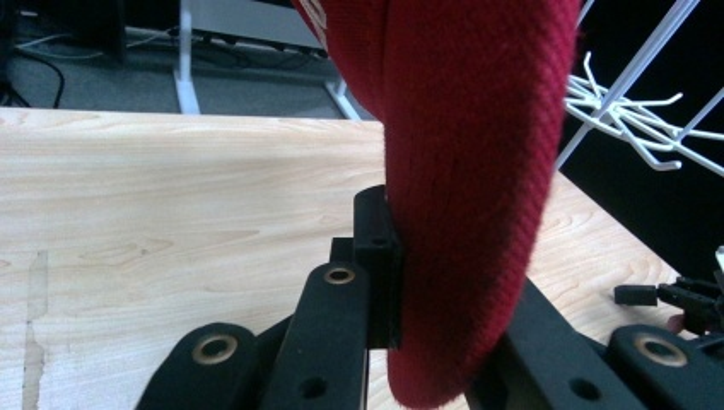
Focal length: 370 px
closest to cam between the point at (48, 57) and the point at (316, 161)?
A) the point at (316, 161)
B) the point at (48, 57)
A
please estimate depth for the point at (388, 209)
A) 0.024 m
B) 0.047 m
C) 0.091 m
C
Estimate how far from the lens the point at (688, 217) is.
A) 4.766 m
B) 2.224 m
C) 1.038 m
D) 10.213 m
C
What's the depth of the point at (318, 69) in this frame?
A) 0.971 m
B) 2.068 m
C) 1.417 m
B
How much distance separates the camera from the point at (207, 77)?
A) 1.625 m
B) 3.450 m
A
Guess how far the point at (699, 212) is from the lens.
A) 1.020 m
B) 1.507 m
A
